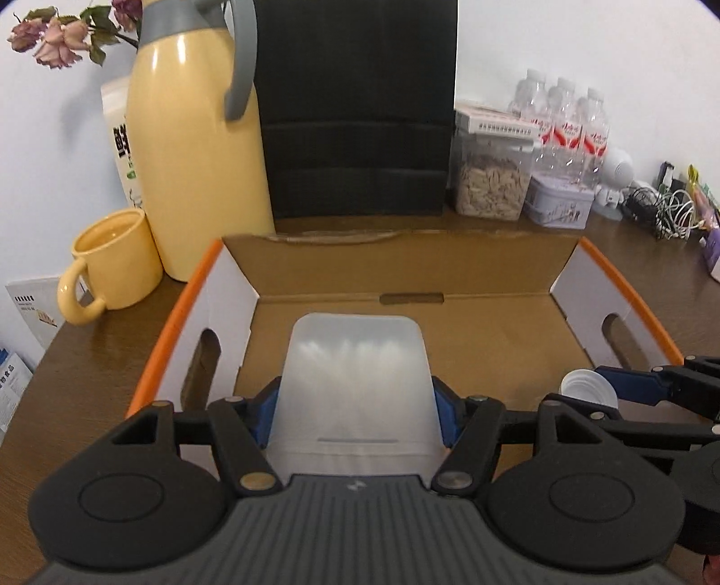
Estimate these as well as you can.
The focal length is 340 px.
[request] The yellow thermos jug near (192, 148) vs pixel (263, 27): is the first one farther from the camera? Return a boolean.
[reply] false
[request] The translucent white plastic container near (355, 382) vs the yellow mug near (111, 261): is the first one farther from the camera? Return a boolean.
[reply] false
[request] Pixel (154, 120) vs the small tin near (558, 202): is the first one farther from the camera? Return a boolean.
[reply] false
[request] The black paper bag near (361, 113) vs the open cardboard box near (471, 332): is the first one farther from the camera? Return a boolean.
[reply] true
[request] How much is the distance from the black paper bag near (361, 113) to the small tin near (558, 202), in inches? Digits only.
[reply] 11.8
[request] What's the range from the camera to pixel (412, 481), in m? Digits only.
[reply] 0.060
